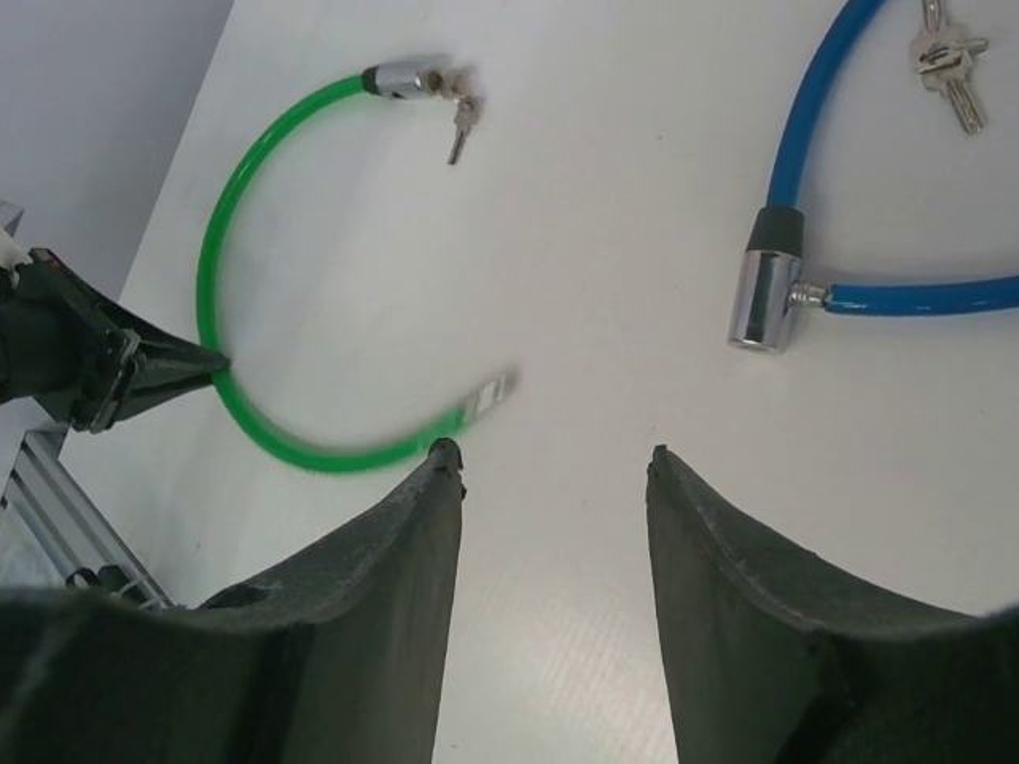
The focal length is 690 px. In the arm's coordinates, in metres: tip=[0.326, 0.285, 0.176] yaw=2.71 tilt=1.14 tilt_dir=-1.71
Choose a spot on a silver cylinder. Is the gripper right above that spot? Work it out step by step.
Silver cylinder: pixel (761, 293)
Where the gripper would land: (768, 476)
Offset right in the picture ~ 0.006 m
Offset up in the picture ~ 0.075 m
Picture right, in the arm's axes = (cos(yaw), sin(yaw)) = (cos(2.71), sin(2.71)) = (-0.908, 0.418)
Picture up, in the arm's axes = (-sin(yaw), cos(yaw)) = (-0.418, -0.908)
Move = offset right * picture right + offset up * picture up = 0.006 * (-0.908, 0.418) + 0.075 * (-0.418, -0.908) = (-0.037, -0.066) m
Goal = tip + move = (0.326, 0.285) + (-0.037, -0.066) = (0.289, 0.219) m
Distance to move = sqrt((-0.037)**2 + (-0.066)**2) = 0.076 m
Lined up (within 0.02 m)? 0.076 >= 0.02, so no
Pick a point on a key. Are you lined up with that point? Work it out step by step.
Key: pixel (460, 129)
Where the gripper would land: (768, 476)
Offset right in the picture ~ -0.175 m
Offset up in the picture ~ 0.209 m
Picture right, in the arm's axes = (cos(yaw), sin(yaw)) = (cos(2.71), sin(2.71)) = (-0.908, 0.418)
Picture up, in the arm's axes = (-sin(yaw), cos(yaw)) = (-0.418, -0.908)
Move = offset right * picture right + offset up * picture up = -0.175 * (-0.908, 0.418) + 0.209 * (-0.418, -0.908) = (0.072, -0.263) m
Goal = tip + move = (0.326, 0.285) + (0.072, -0.263) = (0.398, 0.022) m
Distance to move = sqrt(0.072**2 + (-0.263)**2) = 0.273 m
Lined up (within 0.02 m)? 0.273 >= 0.02, so no
